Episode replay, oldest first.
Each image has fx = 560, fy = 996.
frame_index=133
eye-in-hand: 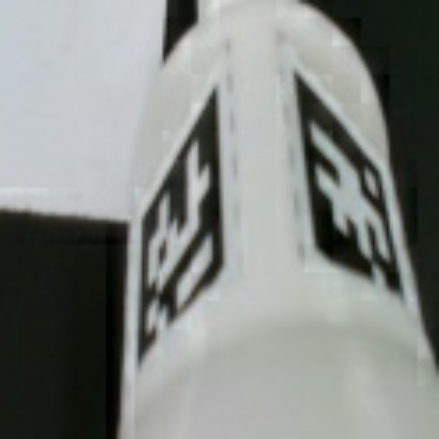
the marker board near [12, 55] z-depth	14.9 cm
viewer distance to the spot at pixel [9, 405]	11.8 cm
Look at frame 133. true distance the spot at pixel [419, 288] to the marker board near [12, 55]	10.7 cm
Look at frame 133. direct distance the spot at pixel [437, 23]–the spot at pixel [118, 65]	8.7 cm
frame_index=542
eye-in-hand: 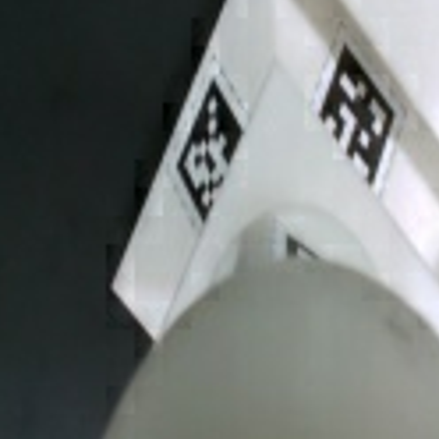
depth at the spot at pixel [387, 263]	12.4 cm
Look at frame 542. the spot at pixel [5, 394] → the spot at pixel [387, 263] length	14.6 cm
